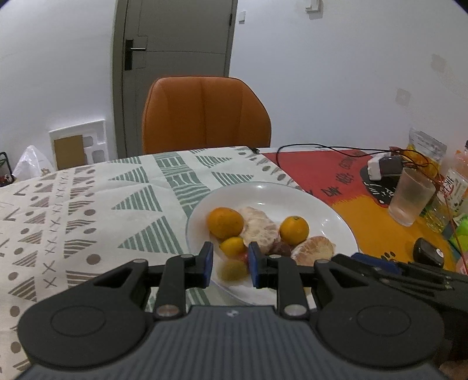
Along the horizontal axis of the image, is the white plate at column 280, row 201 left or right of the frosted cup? Left
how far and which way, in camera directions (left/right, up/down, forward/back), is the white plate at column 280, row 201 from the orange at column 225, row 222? Right: 79 mm, then up: 22 mm, then forward: 66 mm
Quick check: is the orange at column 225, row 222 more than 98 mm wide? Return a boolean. False
